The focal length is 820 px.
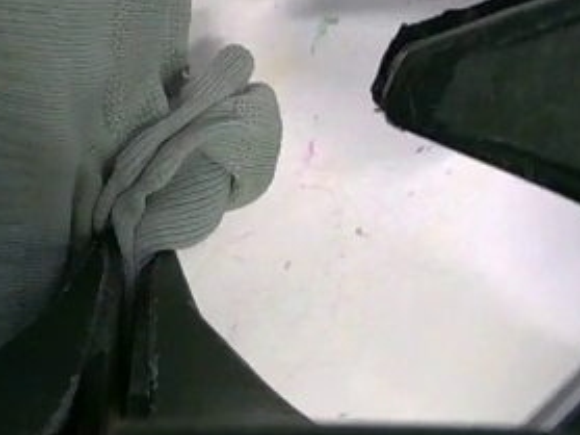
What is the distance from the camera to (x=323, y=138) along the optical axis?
200 millimetres

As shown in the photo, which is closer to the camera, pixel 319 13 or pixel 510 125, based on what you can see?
pixel 510 125

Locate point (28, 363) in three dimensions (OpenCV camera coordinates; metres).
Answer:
(-0.029, 0.016, 0.088)

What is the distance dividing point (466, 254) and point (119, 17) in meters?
0.185

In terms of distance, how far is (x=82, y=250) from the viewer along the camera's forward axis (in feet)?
0.476

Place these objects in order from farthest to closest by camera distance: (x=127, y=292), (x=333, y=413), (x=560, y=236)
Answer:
(x=560, y=236) > (x=333, y=413) > (x=127, y=292)

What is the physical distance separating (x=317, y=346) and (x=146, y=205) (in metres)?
0.101

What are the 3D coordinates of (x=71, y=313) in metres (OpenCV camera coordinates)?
(-0.029, 0.013, 0.105)

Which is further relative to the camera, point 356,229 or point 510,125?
point 356,229

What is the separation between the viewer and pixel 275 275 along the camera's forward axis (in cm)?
20.5

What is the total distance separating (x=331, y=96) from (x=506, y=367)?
19.9 cm

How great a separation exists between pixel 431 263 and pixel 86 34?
16.8 centimetres

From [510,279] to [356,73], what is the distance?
0.505 feet

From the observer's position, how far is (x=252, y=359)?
0.210 m

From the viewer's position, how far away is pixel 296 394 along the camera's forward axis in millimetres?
232

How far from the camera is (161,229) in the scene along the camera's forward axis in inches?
5.71

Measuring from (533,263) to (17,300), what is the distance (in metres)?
0.247

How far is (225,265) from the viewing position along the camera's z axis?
0.618 ft

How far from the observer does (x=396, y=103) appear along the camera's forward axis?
0.135 metres

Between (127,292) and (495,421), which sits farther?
(495,421)

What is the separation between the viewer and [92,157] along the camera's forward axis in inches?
5.40

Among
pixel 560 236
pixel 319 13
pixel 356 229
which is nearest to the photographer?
pixel 319 13

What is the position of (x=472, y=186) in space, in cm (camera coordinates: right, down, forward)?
(5.8, -1.0, 27.4)
